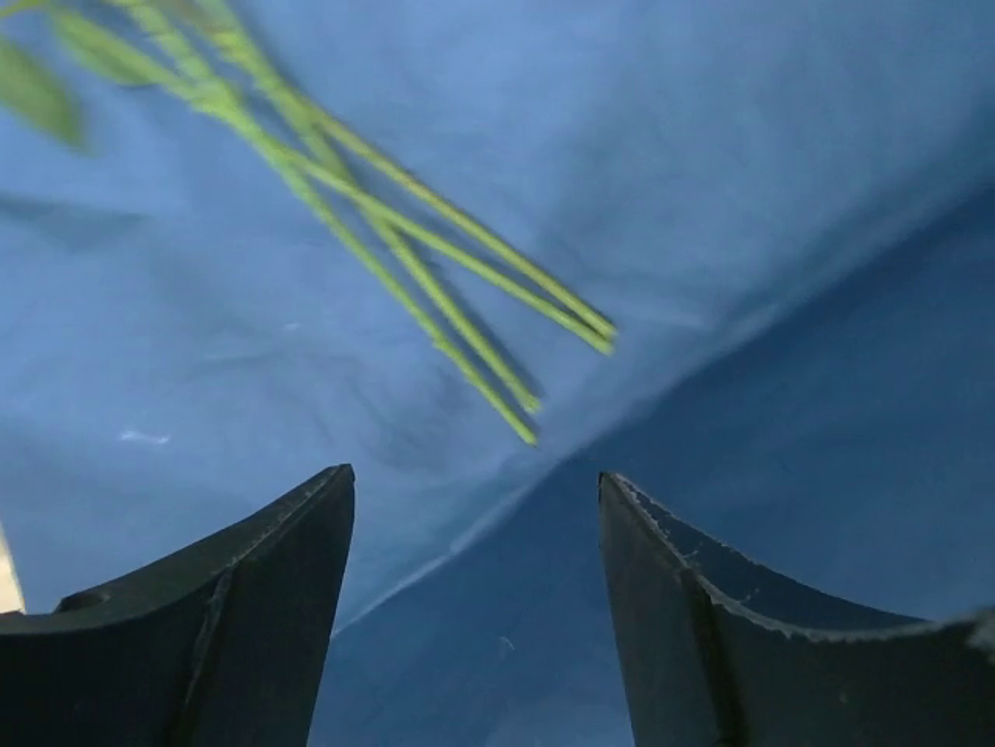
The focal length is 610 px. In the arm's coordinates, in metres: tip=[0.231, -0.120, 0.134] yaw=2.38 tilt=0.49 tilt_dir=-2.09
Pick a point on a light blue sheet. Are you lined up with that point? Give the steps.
Light blue sheet: pixel (700, 159)
Spot straight below the gripper: (520, 333)
Gap right in the picture ≈ 0.067 m
Gap up in the picture ≈ 0.071 m
Picture right, in the arm's axes = (cos(yaw), sin(yaw)) = (cos(2.38), sin(2.38)) = (-0.724, 0.690)
Picture up, in the arm's axes = (-sin(yaw), cos(yaw)) = (-0.690, -0.724)
Move = gap right × picture right + gap up × picture up = 0.067 × (-0.724, 0.690) + 0.071 × (-0.690, -0.724) = (-0.097, -0.005) m
Goal = tip + move = (0.231, -0.120) + (-0.097, -0.005) = (0.134, -0.125) m
Distance to move = √((-0.097)² + (-0.005)²) = 0.097 m
Lined up (within 0.02 m)? 0.097 ≥ 0.02, so no
